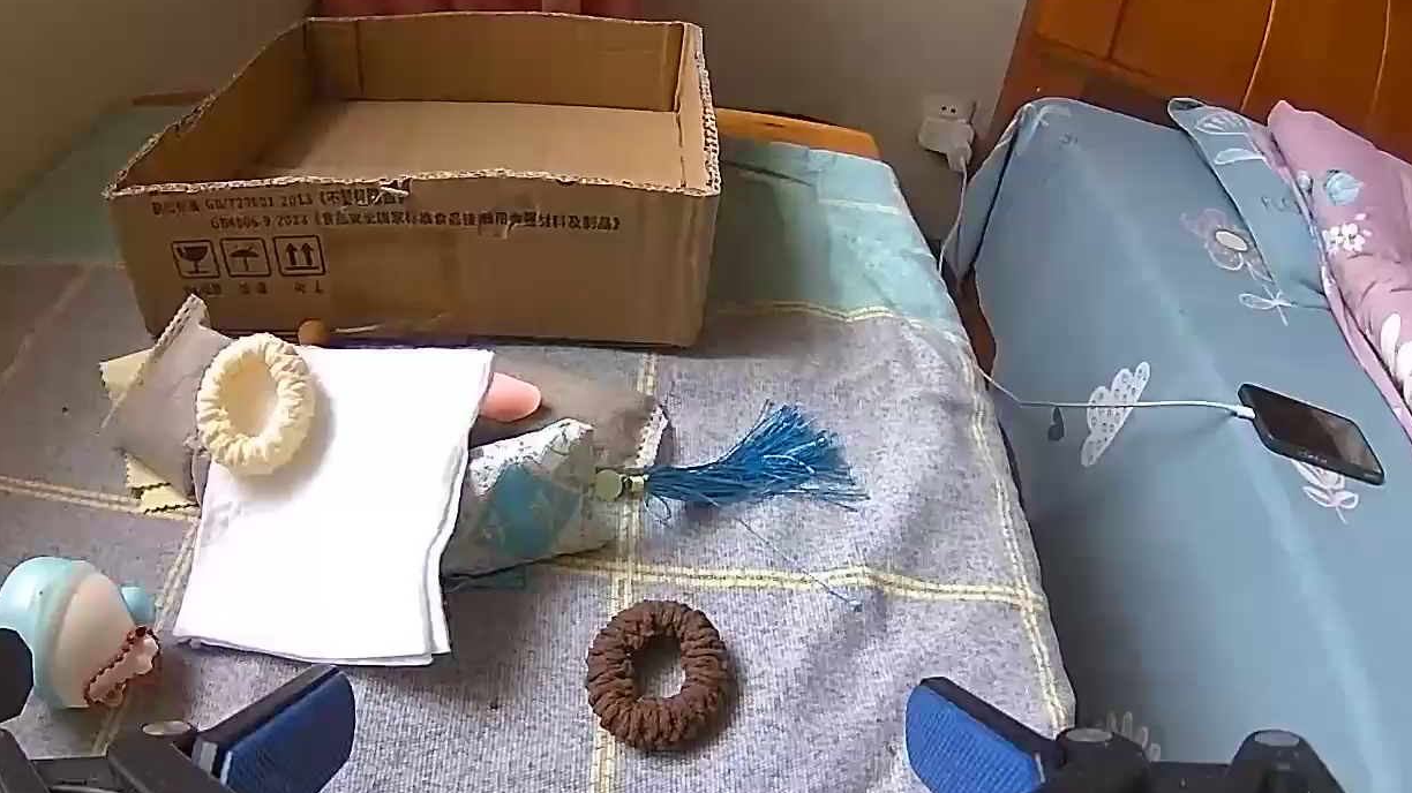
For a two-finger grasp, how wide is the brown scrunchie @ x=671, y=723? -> 4.1 cm or so.
